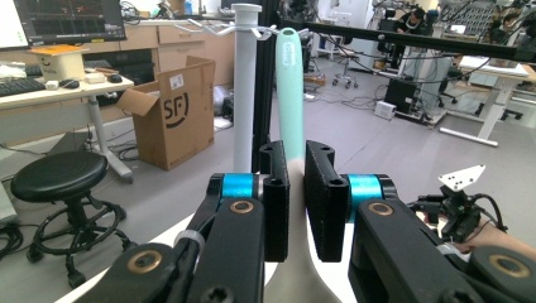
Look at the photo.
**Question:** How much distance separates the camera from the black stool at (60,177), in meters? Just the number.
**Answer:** 1.023

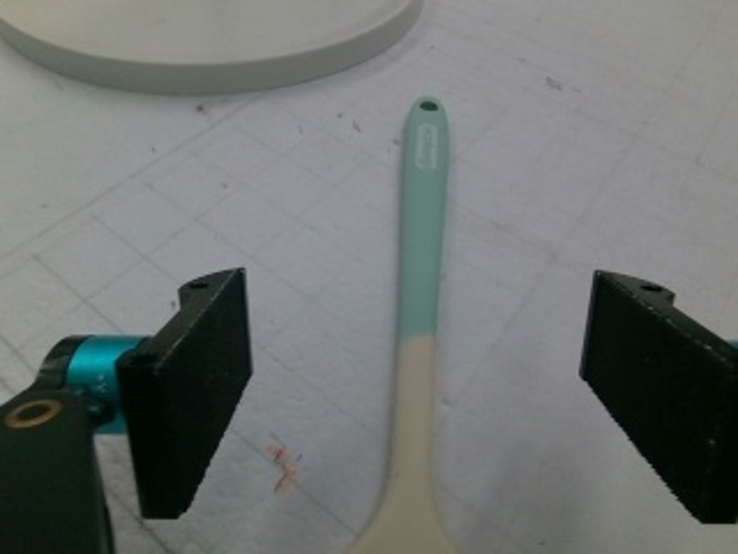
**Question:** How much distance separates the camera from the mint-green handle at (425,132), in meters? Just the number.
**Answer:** 0.178

